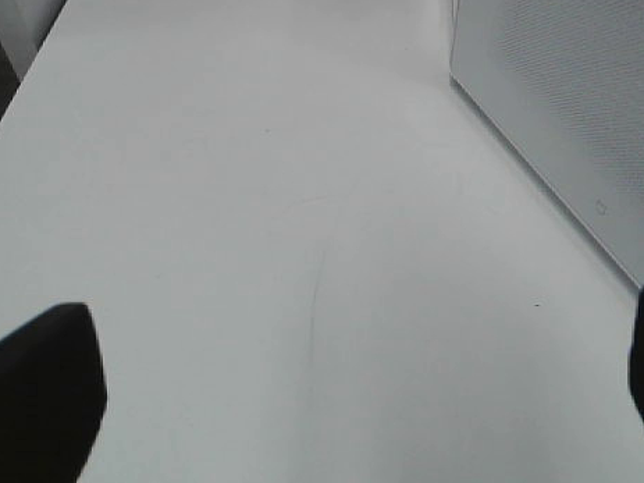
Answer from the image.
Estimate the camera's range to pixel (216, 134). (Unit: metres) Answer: 0.511 m.
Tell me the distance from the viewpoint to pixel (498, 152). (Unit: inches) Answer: 19.2 in.
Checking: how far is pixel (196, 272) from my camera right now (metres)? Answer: 0.435 m.
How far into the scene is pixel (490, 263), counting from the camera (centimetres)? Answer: 42.8 cm.
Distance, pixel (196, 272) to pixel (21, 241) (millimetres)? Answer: 117 mm.
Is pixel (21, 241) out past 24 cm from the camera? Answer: Yep.
